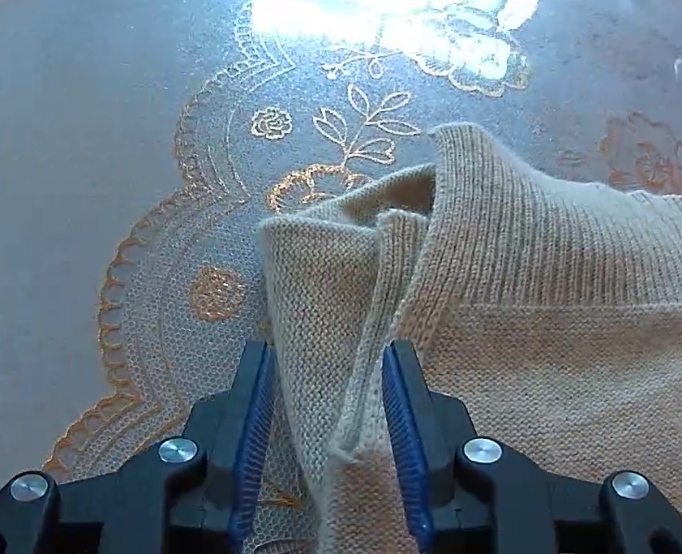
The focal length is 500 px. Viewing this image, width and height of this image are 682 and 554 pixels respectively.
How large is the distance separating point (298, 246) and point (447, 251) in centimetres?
5.0

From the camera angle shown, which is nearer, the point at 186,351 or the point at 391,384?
the point at 391,384

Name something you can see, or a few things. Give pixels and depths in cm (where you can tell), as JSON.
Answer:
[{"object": "cream knit sweater", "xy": [616, 362], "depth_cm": 14.9}, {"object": "round table", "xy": [8, 175], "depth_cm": 18.8}, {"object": "gold floral lace cloth", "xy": [211, 175]}]

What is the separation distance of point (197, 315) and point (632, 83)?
0.33 m

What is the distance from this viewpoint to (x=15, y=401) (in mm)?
146

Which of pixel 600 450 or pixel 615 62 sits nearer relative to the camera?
pixel 600 450

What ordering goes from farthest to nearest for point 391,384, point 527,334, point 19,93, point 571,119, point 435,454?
point 571,119
point 19,93
point 527,334
point 391,384
point 435,454

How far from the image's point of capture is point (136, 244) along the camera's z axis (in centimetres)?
18.2

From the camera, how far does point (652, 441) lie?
13.2 cm

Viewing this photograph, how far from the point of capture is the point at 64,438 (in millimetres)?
144

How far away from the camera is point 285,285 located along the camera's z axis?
0.16 metres

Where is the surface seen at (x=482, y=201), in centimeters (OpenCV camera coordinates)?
(4.8, -2.5, 16.1)

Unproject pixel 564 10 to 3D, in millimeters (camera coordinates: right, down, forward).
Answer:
(186, -212, 333)

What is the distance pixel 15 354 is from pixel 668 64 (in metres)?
0.48

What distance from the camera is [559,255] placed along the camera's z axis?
157mm

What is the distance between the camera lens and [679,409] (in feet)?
0.46

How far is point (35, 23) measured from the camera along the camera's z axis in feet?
0.78

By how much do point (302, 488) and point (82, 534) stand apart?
0.09 meters
